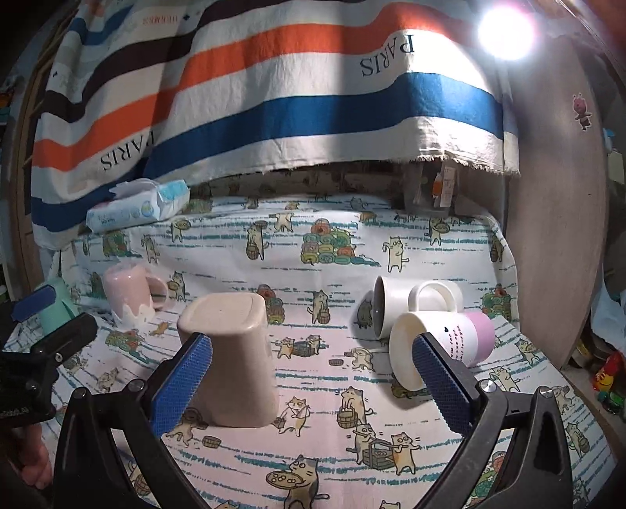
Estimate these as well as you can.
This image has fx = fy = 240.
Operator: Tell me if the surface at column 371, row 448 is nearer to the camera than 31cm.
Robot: Yes
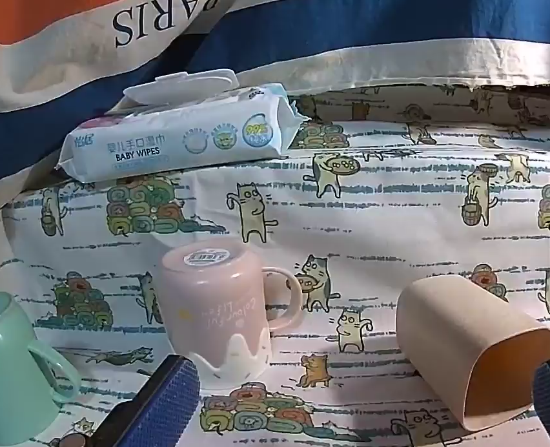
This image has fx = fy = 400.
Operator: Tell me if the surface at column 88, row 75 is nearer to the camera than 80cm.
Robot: Yes
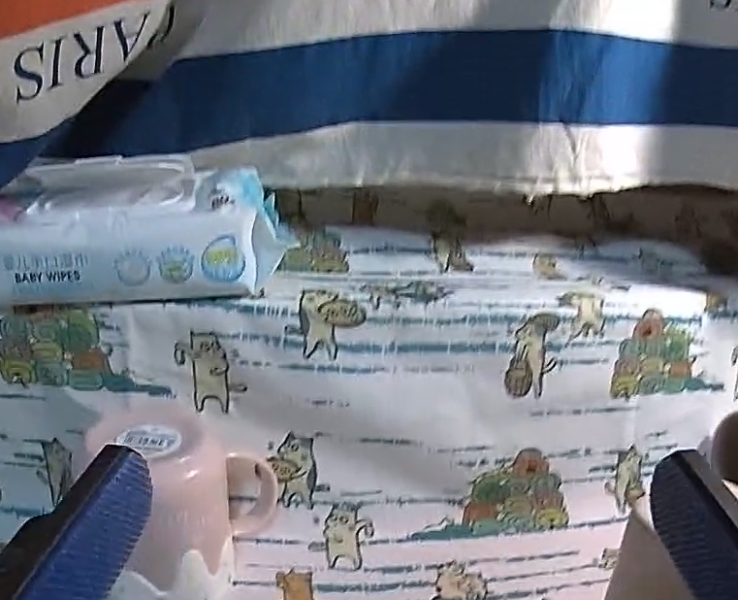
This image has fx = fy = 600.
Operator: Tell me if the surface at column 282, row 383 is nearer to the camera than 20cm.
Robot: No
